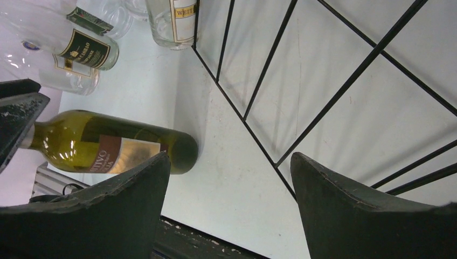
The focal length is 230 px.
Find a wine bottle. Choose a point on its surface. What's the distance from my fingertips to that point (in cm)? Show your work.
Where the fingertips would meet: pixel (229, 157), depth ≈ 14.9 cm
Wine bottle: pixel (88, 141), depth ≈ 24.9 cm
Forward = object depth − fingertip depth = 24.9 − 14.9 = 10.0 cm
Right of the fingertips ≈ -15.3 cm
Down from the fingertips ≈ -0.5 cm
Distance = √(forward² + right² + down²) = √(10.0² + (-15.3)² + (-0.5)²) = 18.3 cm
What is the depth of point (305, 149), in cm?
32.0
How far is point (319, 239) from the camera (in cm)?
10.1
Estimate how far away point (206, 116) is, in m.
0.41
